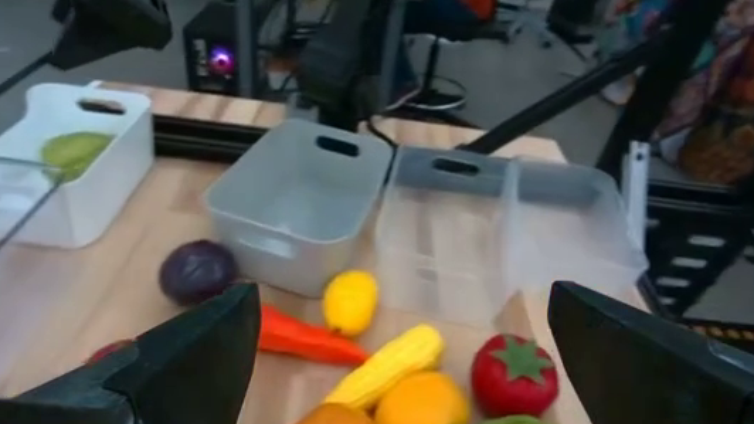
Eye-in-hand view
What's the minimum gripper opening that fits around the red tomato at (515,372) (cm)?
~6.2 centimeters
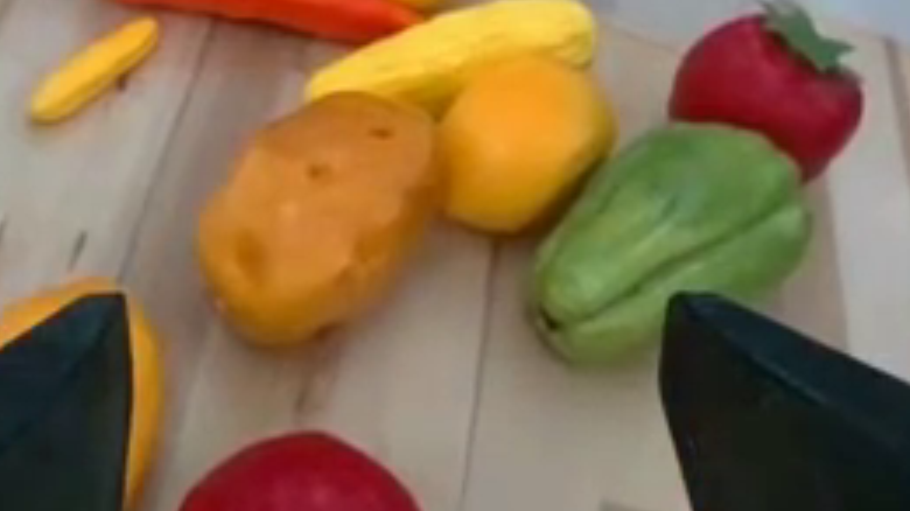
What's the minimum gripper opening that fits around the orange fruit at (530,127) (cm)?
~5.0 centimeters
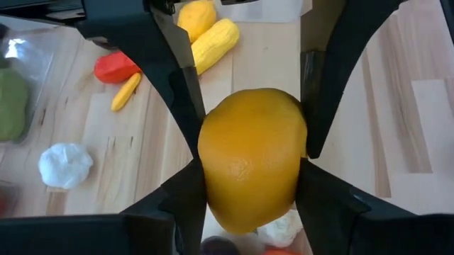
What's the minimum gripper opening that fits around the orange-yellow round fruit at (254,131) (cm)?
~4.3 centimeters
